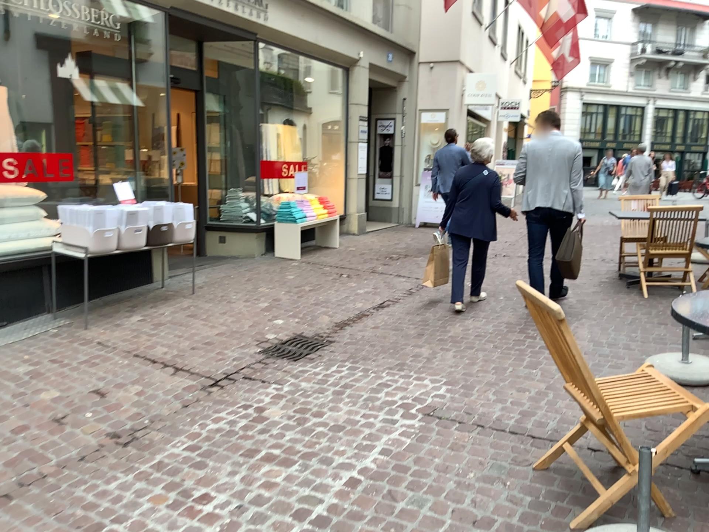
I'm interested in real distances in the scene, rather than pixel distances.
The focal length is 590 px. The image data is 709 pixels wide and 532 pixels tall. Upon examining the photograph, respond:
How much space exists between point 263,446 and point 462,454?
102 centimetres

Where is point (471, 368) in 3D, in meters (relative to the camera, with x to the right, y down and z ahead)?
(0.82, 0.69, 3.96)

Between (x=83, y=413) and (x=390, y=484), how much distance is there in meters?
2.01

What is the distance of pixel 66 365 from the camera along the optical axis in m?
4.27

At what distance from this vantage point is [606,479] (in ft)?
8.43

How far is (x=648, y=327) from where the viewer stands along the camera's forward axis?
461 cm

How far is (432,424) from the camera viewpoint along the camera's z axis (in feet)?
10.5

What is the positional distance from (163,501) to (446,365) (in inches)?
82.2

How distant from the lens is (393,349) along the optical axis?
4.44 m

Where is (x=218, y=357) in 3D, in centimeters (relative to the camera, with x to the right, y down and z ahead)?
(-97, 68, 439)

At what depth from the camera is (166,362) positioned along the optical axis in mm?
4344

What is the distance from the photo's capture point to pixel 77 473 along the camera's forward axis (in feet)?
9.50

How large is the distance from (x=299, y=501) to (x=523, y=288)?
1319 mm

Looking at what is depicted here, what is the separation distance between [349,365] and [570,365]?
199 centimetres

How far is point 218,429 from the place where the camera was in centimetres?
330

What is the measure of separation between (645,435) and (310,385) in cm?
213

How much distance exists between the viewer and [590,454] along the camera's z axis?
2746mm

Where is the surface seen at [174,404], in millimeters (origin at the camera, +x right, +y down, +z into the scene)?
(-1081, 858, 3658)
